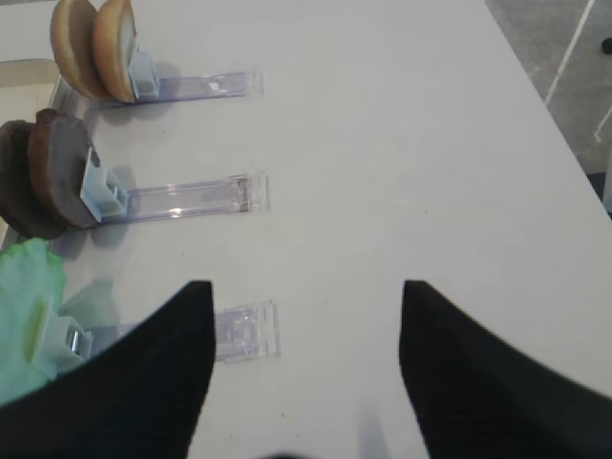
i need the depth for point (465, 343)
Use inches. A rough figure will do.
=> 3
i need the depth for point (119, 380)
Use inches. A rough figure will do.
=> 3
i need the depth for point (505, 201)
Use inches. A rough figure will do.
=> 15
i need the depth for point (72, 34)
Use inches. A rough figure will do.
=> 16
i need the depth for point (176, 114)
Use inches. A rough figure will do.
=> 18
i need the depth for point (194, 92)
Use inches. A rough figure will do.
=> 19
